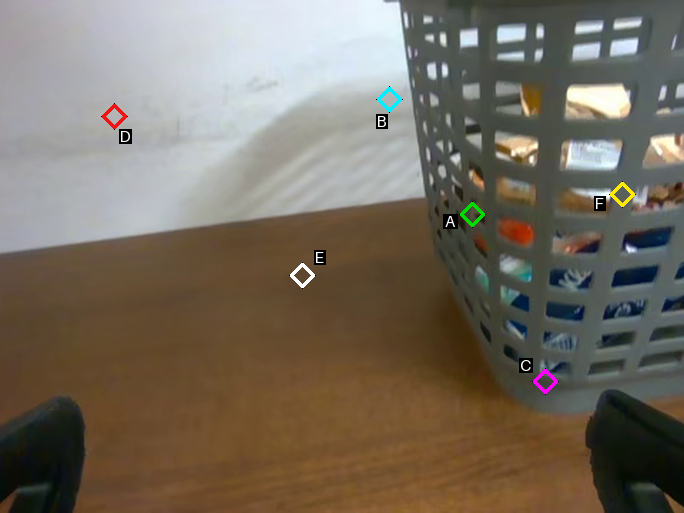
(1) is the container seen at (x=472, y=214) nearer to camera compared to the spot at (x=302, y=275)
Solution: Yes.
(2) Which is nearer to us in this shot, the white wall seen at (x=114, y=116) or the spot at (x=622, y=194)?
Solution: The spot at (x=622, y=194).
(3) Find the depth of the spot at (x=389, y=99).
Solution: 565 millimeters.
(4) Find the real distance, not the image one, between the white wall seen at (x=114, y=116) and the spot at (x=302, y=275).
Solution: 300 millimeters.
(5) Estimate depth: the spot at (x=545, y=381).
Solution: 282 millimeters.
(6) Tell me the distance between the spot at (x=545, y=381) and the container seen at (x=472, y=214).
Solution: 115 millimeters.
